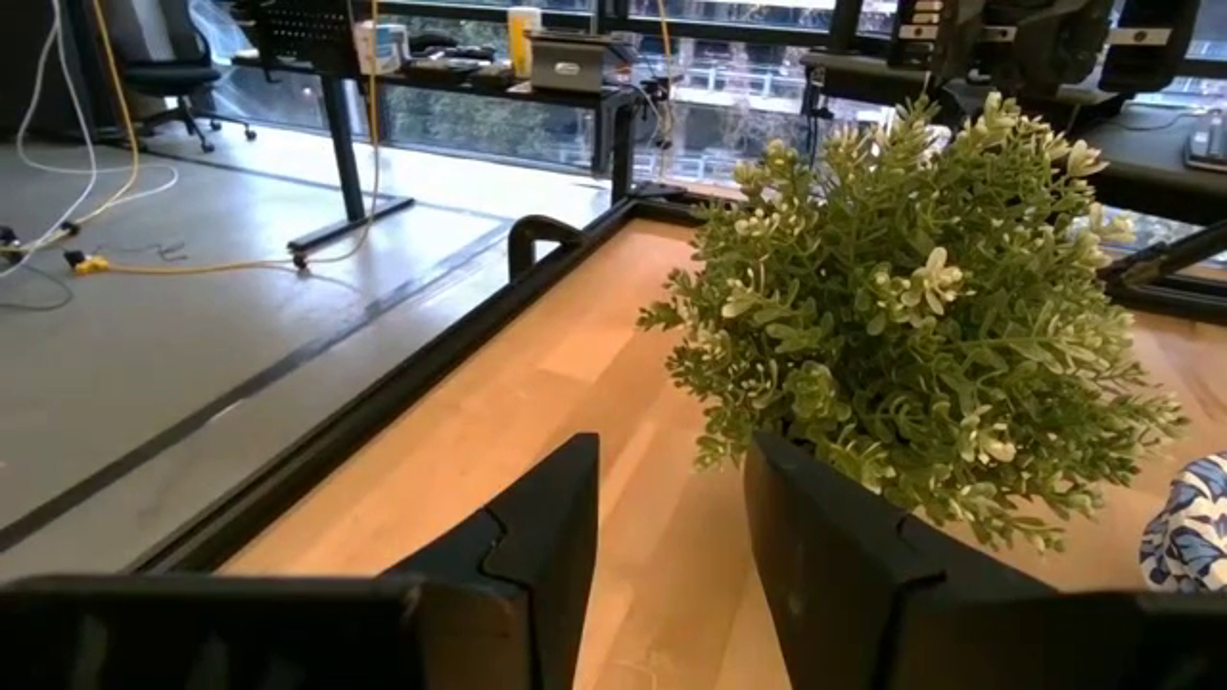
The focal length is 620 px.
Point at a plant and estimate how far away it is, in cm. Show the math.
Location: (905, 328)
Edges: (845, 130), (954, 517)
Span in the image = √((954 − 845)² + (517 − 130)²) = 402 px
True span ≈ 13.7 cm
Depth = focal length × true span / span in the image = 620 × 13.7 / 402 = 21.1 cm
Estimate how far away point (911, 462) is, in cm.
20.0
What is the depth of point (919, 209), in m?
0.202
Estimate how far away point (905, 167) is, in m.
0.210
